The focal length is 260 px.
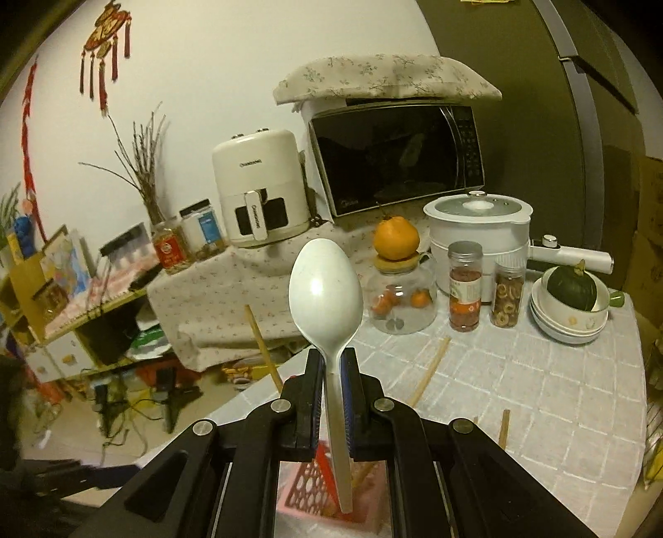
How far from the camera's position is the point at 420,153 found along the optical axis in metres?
0.53

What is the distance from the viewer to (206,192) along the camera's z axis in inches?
29.97

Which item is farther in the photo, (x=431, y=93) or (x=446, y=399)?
(x=431, y=93)

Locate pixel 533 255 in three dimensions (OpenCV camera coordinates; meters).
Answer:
(0.395, -0.071, 0.386)

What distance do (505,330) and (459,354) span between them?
4.17 inches

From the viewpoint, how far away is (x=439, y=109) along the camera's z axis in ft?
1.56

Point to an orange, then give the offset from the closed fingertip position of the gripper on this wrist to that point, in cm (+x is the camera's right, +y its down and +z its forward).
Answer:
[395, 238], offset (9.7, -12.0, 26.0)

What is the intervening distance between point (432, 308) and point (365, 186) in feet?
1.02

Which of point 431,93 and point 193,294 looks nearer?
point 431,93

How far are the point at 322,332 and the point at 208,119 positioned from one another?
909mm

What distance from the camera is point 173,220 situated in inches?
23.11

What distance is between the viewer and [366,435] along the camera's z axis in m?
0.07

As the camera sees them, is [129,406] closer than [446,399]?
No

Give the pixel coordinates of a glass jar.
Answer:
(400, 298)

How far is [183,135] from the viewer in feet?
2.15

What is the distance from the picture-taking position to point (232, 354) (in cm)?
68.0

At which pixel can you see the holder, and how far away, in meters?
(306, 488), 0.178 meters

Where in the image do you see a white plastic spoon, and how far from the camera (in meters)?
(325, 285), 0.120 meters

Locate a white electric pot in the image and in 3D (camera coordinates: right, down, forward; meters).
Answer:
[480,231], at (0.245, -0.099, 0.365)

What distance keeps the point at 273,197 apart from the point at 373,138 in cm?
27.5

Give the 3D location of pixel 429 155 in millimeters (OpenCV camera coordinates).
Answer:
(235, -332, 530)

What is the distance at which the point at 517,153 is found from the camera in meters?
0.55
